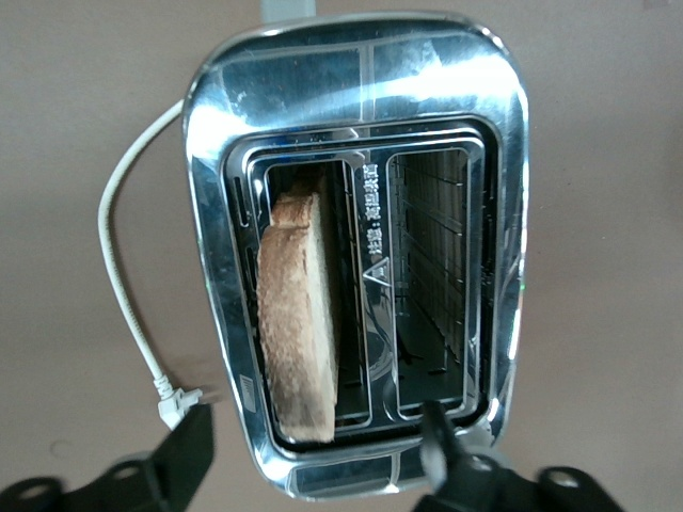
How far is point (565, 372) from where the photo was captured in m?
0.452

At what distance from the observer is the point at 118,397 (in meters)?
0.395

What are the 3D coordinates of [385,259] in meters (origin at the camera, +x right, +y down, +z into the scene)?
(0.019, 0.000, 0.190)

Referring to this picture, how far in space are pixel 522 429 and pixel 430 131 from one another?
42.4 cm

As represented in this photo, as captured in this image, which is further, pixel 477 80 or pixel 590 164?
pixel 590 164

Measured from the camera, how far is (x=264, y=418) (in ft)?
0.685

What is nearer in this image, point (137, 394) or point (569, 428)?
point (137, 394)

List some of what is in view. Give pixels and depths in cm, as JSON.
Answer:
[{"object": "toaster", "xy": [352, 96], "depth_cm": 16.3}]

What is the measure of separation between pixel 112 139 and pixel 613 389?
1.856 ft

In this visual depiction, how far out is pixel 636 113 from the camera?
37.0 cm

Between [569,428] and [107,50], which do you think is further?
[569,428]

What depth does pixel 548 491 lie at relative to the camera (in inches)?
3.81

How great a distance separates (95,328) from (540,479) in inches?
15.09

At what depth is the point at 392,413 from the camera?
0.220 m

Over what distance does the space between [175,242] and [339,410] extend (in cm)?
22.0

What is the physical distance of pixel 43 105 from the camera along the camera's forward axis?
0.311m

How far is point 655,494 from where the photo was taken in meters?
0.531

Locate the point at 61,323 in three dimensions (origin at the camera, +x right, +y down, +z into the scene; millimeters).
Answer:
(-253, 56, 366)
